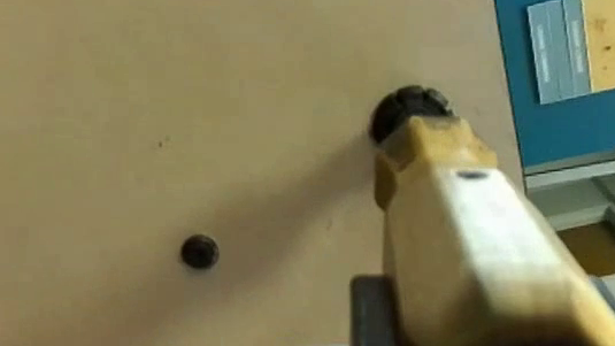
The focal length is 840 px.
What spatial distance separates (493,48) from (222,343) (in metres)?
0.14

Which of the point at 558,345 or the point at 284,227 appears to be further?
the point at 284,227

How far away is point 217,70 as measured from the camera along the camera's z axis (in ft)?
0.92

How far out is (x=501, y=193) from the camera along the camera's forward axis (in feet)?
0.56

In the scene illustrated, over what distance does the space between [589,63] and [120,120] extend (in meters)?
1.90

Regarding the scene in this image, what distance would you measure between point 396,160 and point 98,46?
4.52 inches

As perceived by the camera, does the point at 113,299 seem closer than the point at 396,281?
No

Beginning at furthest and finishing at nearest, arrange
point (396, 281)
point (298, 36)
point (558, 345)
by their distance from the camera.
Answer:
point (298, 36) → point (396, 281) → point (558, 345)

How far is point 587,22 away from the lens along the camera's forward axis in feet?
6.54

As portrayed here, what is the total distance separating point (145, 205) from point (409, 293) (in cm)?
16.6

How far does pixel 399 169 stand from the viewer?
8.38 inches

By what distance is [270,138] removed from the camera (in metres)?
0.29

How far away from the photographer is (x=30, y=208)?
0.968 ft

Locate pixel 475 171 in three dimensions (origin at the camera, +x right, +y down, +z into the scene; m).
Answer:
(0.037, 0.000, 0.187)

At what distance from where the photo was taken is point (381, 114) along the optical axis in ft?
0.92

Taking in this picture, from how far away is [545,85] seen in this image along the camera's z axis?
203.5 cm

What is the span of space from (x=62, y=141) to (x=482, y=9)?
0.478ft

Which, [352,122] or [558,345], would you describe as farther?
[352,122]

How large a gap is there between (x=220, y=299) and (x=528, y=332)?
0.19 metres

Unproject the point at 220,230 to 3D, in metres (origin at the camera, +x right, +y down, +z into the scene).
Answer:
(-0.031, 0.020, 0.295)

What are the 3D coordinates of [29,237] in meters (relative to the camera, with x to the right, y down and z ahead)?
(-0.098, 0.023, 0.297)

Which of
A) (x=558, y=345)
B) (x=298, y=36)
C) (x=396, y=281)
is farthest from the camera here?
(x=298, y=36)

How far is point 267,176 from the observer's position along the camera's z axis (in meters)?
0.29
